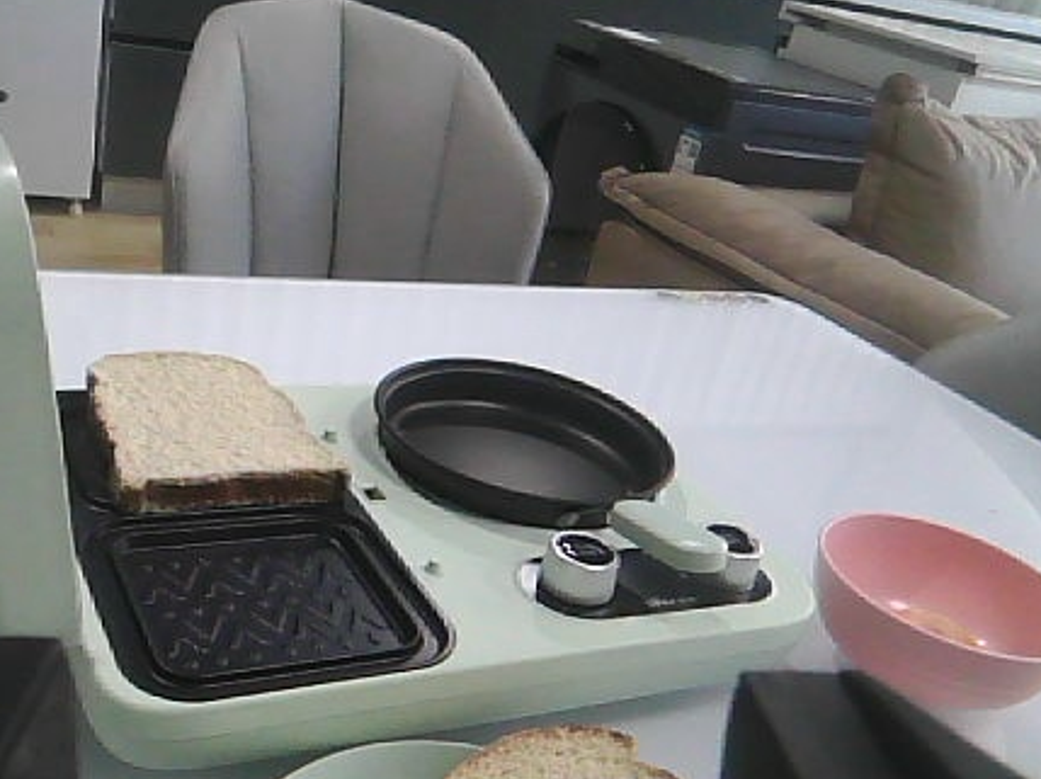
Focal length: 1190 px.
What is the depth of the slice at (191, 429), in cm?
57.7
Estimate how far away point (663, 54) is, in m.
2.264
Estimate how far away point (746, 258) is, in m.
1.800
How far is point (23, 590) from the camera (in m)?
0.364
